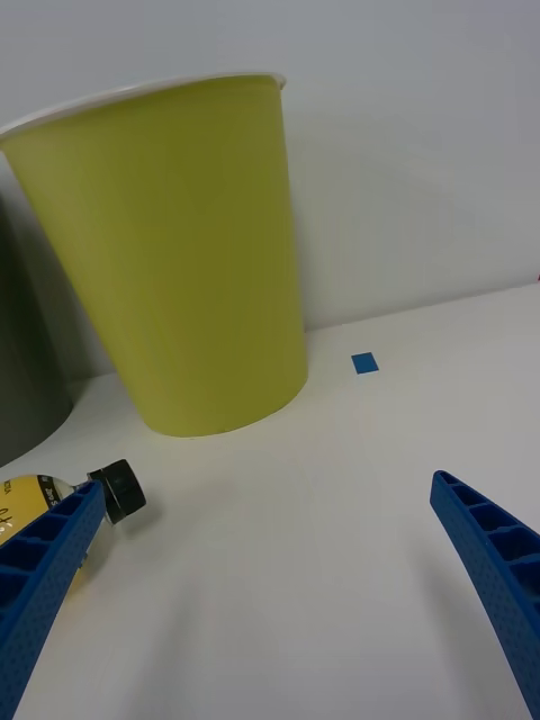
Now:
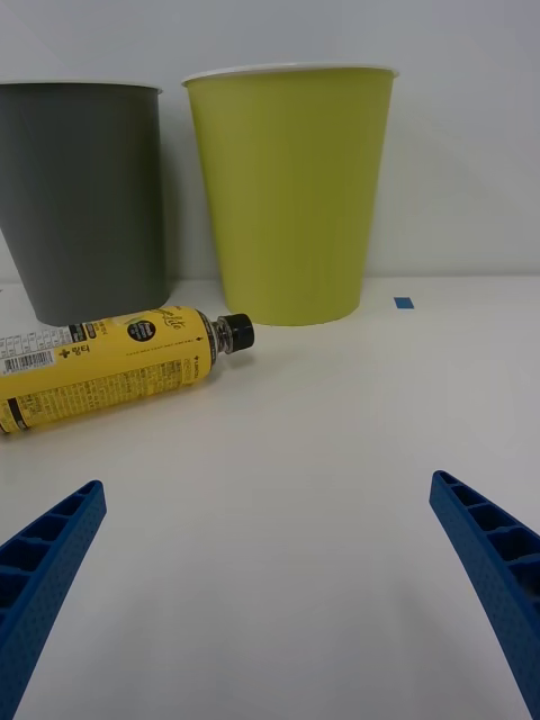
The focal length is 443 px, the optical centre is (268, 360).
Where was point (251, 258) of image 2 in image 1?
[142, 357]
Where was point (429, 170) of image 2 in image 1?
[361, 189]
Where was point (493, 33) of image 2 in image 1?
[400, 12]
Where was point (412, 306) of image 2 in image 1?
[375, 366]
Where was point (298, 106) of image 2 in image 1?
[144, 146]
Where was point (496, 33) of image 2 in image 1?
[404, 12]
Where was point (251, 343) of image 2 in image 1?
[143, 503]
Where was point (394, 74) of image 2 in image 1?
[278, 83]
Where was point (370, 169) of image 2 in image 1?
[276, 209]
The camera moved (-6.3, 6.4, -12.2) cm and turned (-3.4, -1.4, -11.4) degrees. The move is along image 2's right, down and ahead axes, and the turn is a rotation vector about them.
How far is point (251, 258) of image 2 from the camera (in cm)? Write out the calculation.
Match in image 1: (142, 357)
Lens distortion: small
Without the rotation = (142, 357) rotated by (3.4, 1.4, 11.4) degrees = (159, 307)
Shift in x = 159 - 251 = -92 px
Pixels from centre = 159 - 268 = -109 px
Depth = (focal length * move right - pixels from centre * move ahead) / shift = (443 * (-6.3) - (-109) * (-12.2)) / (-92) = (-2790.9 - 1329.8) / (-92) = -4120.7 / (-92) = 44.8 cm
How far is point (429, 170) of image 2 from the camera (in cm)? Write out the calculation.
Match in image 1: (361, 189)
Lens distortion: small
Without the rotation = (361, 189) rotated by (3.4, 1.4, 11.4) degrees = (410, 181)
Shift in x = 410 - 429 = -19 px
Pixels from centre = 410 - 268 = 142 px
Depth = (focal length * move right - pixels from centre * move ahead) / shift = (443 * (-6.3) - 142 * (-12.2)) / (-19) = (-2790.9 - (-1732.4)) / (-19) = -1058.5 / (-19) = 55.7 cm
